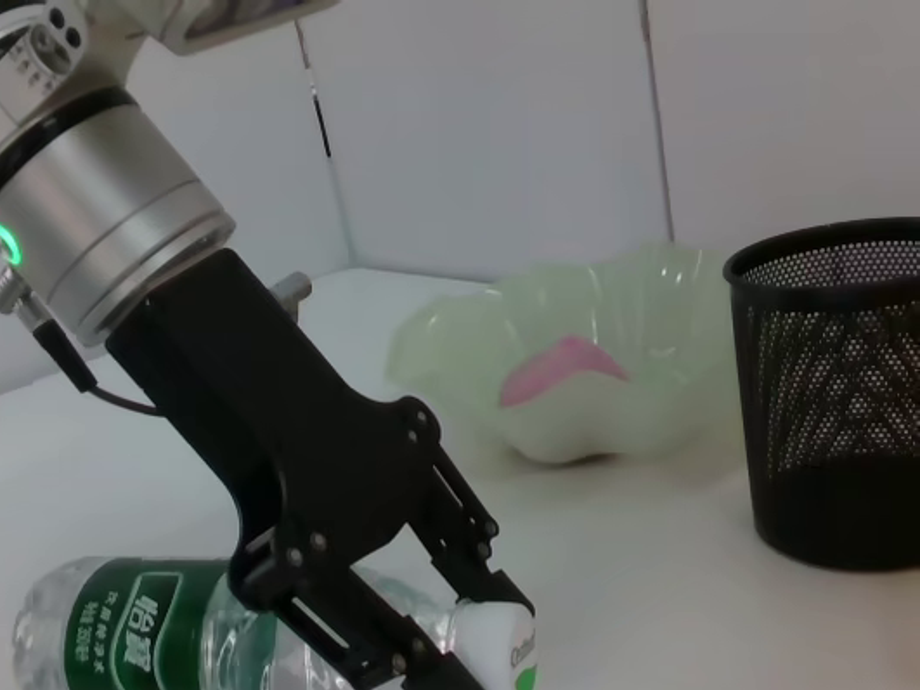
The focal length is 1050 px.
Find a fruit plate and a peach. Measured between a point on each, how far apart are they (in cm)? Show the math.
Fruit plate: at (574, 434), depth ≈ 47.0 cm
Peach: at (567, 366), depth ≈ 47.8 cm
Gap across the image ≈ 3.1 cm
Depth gap = 47.8 - 47.0 = 0.8 cm
Straight-line distance = sqrt(gap across the image^2 + depth gap^2) = sqrt(3.1^2 + 0.8^2) = 3.2 cm
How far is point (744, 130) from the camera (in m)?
0.60
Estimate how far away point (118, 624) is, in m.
0.33
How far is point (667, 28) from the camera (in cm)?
61.2
